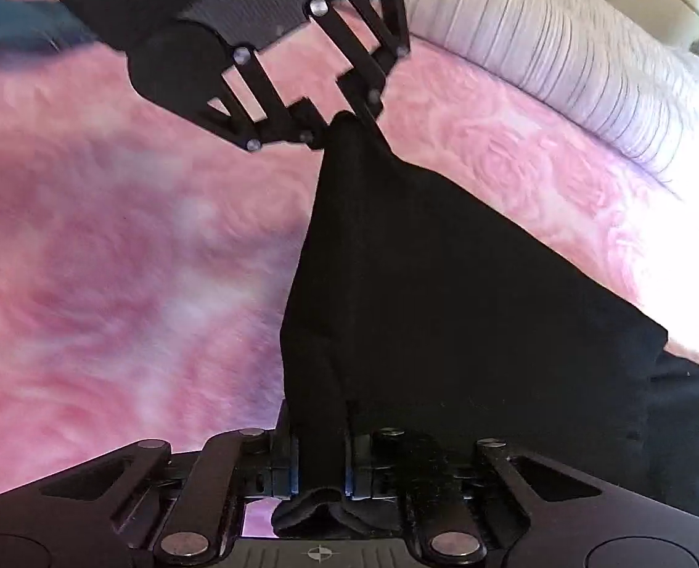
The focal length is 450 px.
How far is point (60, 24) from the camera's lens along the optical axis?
331mm

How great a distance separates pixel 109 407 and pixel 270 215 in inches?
6.36

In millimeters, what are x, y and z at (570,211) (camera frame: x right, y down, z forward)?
(228, -75, 426)

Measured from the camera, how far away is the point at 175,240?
0.891 feet

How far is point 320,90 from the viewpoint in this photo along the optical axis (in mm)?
405

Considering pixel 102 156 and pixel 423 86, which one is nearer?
pixel 102 156

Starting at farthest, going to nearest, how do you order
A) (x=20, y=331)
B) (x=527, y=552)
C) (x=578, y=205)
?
(x=578, y=205) → (x=20, y=331) → (x=527, y=552)

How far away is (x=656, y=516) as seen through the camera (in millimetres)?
54

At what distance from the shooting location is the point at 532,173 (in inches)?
17.18

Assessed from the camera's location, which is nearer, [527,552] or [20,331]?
[527,552]

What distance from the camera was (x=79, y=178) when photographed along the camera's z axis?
27.4 cm

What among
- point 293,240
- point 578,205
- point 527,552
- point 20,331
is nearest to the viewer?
point 527,552

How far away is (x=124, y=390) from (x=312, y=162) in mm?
213

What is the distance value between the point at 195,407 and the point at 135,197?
0.15 metres

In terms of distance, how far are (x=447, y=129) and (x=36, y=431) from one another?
1.388ft

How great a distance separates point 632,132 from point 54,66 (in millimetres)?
671

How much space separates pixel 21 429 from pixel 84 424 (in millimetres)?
38

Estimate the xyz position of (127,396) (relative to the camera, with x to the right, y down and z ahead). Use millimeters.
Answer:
(-117, 60, 216)

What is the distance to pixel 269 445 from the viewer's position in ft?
0.31

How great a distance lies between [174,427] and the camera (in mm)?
216

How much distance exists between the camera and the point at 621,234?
0.44 metres

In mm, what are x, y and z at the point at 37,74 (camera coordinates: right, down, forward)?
(-281, -198, 312)

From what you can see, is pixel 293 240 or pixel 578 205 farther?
pixel 578 205
